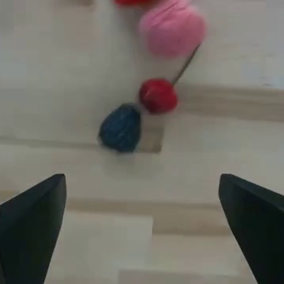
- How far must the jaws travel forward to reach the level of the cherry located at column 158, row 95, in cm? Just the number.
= 3.7
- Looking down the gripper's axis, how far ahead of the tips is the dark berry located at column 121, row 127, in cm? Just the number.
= 3.7
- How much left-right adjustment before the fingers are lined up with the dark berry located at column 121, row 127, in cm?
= 1.4 left
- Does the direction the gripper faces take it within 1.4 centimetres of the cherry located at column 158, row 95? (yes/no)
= No.
